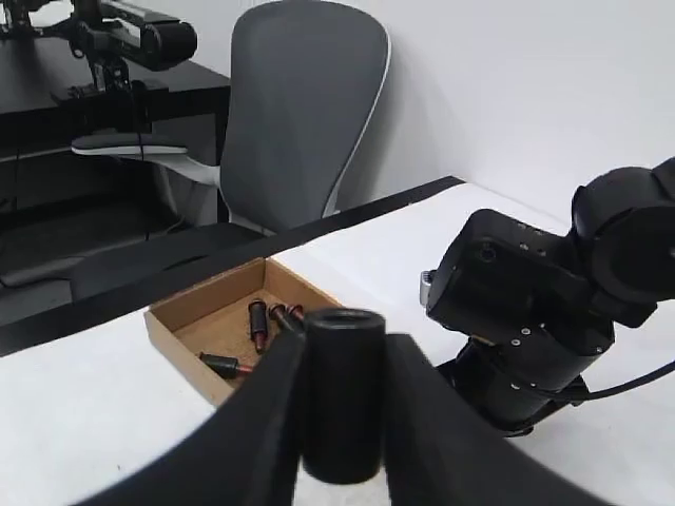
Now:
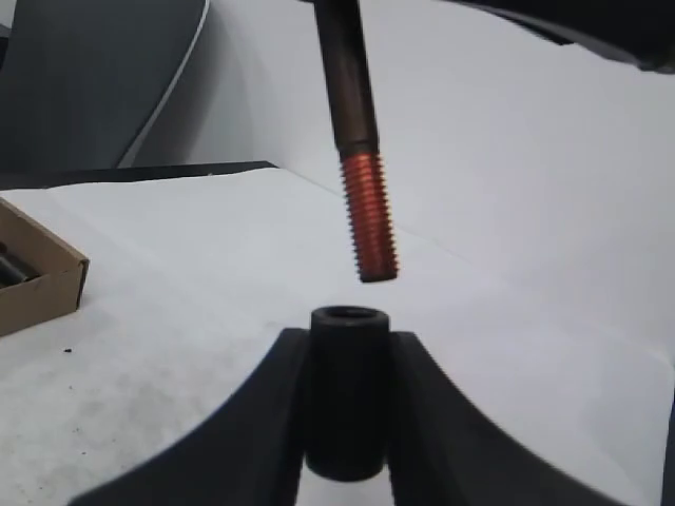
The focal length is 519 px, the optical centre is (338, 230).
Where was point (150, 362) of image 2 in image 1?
hidden
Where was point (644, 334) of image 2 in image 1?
out of view
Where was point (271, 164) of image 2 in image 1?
[458, 180]
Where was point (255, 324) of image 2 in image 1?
hidden
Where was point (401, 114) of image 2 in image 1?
[584, 128]
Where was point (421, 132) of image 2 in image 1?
[607, 144]
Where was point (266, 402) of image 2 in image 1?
on the gripper
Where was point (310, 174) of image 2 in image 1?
[495, 186]
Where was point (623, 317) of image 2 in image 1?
out of view
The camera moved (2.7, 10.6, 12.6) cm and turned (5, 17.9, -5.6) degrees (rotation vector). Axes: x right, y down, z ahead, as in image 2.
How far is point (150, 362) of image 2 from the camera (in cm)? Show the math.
In image 1: hidden, so can't triangulate
Depth by eye ≈ 34.3 cm
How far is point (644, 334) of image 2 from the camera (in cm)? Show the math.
In image 1: out of view, so can't triangulate
Depth by eye ≈ 59.3 cm
